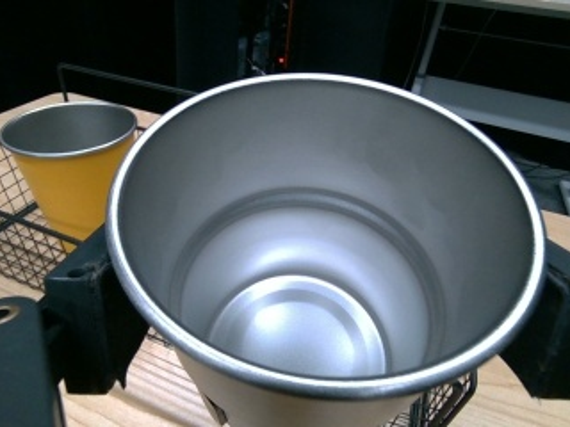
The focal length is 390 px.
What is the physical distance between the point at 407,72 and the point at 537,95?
54.8 centimetres

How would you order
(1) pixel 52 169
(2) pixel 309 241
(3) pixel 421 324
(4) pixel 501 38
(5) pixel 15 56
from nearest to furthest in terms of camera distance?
1. (3) pixel 421 324
2. (2) pixel 309 241
3. (1) pixel 52 169
4. (5) pixel 15 56
5. (4) pixel 501 38

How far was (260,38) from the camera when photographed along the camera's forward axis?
1775 millimetres

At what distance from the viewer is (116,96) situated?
1437 mm

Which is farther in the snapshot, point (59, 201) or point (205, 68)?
point (205, 68)

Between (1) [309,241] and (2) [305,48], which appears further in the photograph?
(2) [305,48]

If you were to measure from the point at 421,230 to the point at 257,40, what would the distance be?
1.85 meters

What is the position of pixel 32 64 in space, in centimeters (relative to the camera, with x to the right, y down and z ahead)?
(-73.8, -43.6, 110.2)

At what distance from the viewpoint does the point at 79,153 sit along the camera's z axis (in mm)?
227

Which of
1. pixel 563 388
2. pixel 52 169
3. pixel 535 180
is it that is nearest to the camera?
pixel 563 388

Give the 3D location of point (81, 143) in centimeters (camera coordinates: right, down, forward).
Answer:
(-16.1, -5.5, 29.9)

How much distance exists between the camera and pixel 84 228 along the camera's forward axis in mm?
267

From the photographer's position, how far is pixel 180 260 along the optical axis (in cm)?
9.4

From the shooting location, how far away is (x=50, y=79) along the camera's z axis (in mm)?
1171

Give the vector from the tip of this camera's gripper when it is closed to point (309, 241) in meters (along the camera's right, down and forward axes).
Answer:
(0.002, 0.002, 0.010)

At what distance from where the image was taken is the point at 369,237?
11.4 cm

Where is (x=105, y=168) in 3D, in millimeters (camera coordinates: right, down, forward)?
(-115, -29, 244)

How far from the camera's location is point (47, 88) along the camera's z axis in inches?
45.92

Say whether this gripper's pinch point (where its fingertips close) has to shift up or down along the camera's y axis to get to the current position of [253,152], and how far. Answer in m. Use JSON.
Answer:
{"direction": "up", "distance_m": 0.022}

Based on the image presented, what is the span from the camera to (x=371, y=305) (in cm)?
11.8

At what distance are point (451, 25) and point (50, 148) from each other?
1.79 meters

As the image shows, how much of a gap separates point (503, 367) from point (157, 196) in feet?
0.90

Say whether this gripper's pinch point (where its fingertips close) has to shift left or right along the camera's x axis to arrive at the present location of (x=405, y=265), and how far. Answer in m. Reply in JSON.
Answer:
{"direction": "right", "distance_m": 0.027}

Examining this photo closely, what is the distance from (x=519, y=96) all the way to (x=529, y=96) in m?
0.04

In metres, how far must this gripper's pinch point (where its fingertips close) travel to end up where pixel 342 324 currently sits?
0.03

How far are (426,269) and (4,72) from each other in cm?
130.3

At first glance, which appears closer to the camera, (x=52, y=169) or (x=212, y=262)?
(x=212, y=262)
